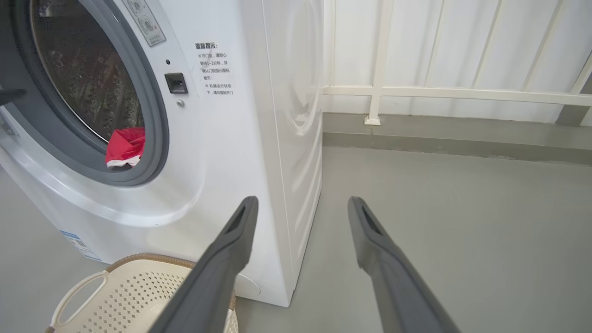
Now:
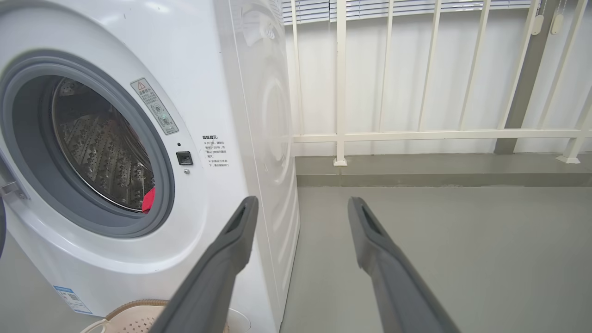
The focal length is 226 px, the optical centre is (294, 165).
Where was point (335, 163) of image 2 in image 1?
[366, 121]
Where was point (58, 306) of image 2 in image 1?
[71, 248]
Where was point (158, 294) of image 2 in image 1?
[160, 249]
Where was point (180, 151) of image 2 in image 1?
[170, 72]
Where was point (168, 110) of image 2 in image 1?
[150, 7]
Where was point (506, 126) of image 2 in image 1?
[582, 90]
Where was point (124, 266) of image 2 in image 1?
[123, 216]
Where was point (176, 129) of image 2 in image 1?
[163, 38]
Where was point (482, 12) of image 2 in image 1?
out of view
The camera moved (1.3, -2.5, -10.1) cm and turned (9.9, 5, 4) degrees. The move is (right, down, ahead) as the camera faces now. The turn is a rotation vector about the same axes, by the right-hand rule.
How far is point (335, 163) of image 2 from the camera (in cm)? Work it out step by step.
Same point in image 1: (366, 121)
Lens distortion: small
Without the rotation = (366, 121) rotated by (-9.9, -5, -4) degrees = (342, 157)
Shift in x = 342 - 335 = 7 px, too small to triangulate
Depth by eye ≈ 117.2 cm
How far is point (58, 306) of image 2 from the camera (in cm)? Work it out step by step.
Same point in image 1: (71, 248)
Lens distortion: too large to triangulate
Depth by eye ≈ 62.1 cm
